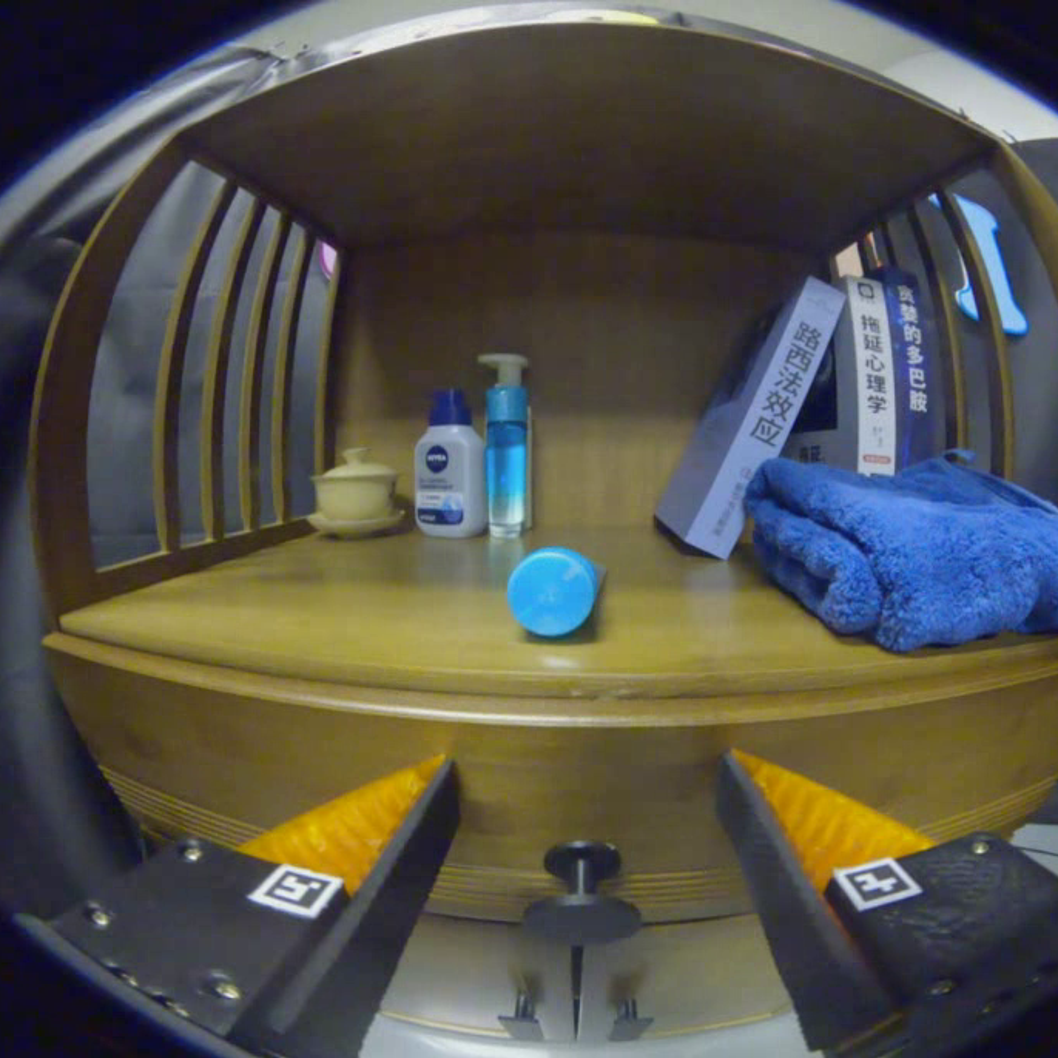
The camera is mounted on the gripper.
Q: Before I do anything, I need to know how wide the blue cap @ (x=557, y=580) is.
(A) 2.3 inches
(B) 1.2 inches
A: B
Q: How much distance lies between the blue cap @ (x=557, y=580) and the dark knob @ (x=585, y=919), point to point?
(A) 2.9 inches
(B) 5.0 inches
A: B
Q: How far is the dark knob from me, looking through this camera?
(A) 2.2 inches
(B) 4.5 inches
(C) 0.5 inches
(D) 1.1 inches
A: B
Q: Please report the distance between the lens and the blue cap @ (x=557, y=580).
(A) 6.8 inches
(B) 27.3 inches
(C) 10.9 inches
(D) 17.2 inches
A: A
